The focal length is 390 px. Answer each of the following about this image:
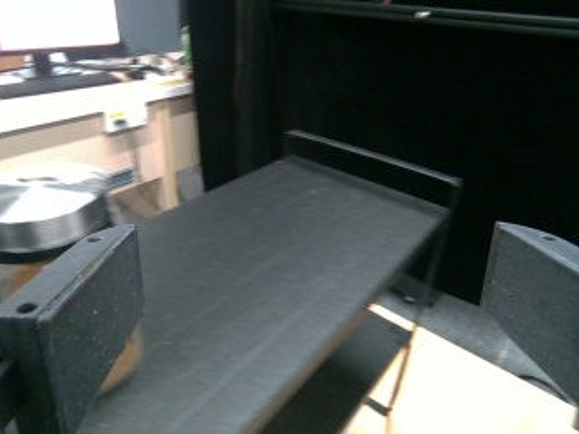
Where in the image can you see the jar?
(35,217)

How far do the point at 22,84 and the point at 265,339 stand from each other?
168.3cm

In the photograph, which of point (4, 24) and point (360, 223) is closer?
point (360, 223)

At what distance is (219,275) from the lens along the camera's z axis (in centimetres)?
29.1

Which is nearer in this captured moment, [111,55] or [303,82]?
[303,82]

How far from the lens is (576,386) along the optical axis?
7.7cm

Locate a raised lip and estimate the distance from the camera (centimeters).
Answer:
(375, 167), 42.5 centimeters

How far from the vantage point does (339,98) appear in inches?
56.69

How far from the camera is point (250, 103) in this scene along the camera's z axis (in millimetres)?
1521

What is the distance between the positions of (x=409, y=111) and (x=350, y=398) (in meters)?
1.088

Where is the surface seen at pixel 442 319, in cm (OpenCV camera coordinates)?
(52.6, 35.3, 138.0)

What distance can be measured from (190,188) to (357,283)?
1.792 metres

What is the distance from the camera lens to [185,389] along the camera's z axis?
208mm

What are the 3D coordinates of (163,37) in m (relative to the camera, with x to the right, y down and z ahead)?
(-0.787, -1.128, 2.403)

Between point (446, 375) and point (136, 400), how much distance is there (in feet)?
2.088

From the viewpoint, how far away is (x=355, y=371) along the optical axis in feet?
1.465

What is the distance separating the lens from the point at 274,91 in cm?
158.1

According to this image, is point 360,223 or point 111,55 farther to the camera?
point 111,55

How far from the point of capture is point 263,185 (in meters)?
0.426
